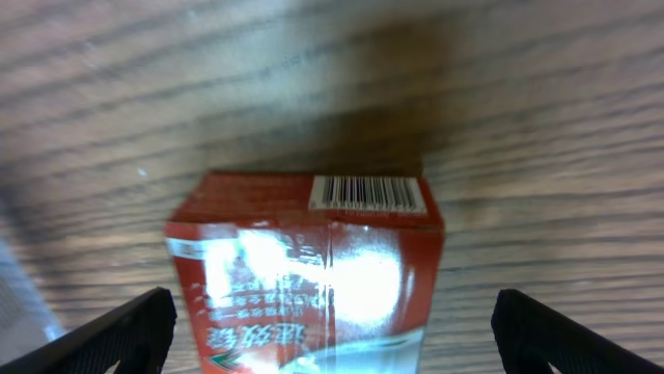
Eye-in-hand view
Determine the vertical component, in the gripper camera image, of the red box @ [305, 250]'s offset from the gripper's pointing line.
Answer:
Up by 0.021 m.
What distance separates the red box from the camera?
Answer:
0.084 m.
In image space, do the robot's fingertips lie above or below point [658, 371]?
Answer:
Above.
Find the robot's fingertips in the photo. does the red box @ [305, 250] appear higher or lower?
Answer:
Higher.
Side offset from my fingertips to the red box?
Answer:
Left by 0.006 m.
